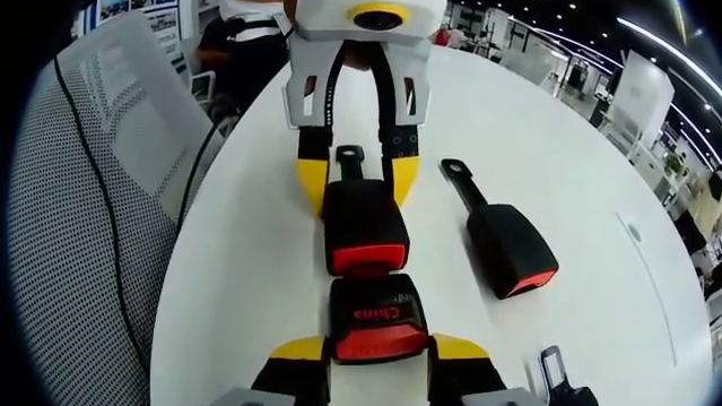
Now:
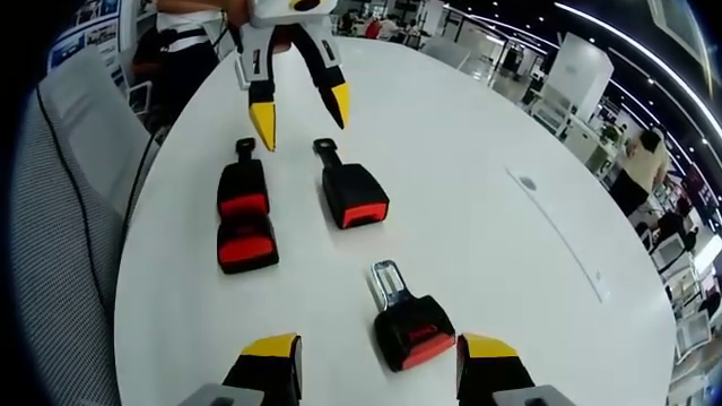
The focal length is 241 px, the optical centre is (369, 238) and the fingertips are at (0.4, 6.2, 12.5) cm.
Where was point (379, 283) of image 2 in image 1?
[542, 373]
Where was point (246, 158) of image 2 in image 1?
[355, 173]
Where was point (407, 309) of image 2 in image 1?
[567, 404]
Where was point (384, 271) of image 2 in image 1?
[548, 361]
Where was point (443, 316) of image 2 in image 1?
out of view
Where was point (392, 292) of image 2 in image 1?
[556, 385]
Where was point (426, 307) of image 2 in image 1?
[584, 401]
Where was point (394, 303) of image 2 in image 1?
[556, 397]
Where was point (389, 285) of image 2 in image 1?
[553, 377]
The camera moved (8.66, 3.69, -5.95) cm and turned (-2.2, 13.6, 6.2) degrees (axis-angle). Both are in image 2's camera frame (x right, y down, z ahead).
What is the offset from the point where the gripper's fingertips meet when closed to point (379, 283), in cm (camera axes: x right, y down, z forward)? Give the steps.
Same point in image 1: (542, 373)
Lens distortion: too large to triangulate
Depth ≈ 19.7 cm
Right of the camera = (x − centre x) × depth ÷ focal length = (379 − 369) × 19.7 ÷ 241 = 0.8 cm
Down from the camera = (y − centre y) × depth ÷ focal length = (283 − 238) × 19.7 ÷ 241 = 3.7 cm
Offset = (right, down, depth) − fingertips = (0.8, 3.7, 19.7) − (0.4, 6.2, 12.5) = (0.4, -2.5, 7.2) cm
Would closing now pinch that exact spot? no
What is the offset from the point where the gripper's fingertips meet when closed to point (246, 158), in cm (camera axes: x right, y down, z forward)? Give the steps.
Same point in image 1: (355, 173)
Lens distortion: too large to triangulate
Depth ≈ 26.1 cm
Right of the camera ≈ -15.3 cm
Down from the camera ≈ -9.9 cm
Offset = (right, down, depth) − fingertips = (-15.3, -9.9, 26.1) − (0.4, 6.2, 12.5) = (-15.7, -16.1, 13.6) cm
Would closing now pinch that exact spot? no
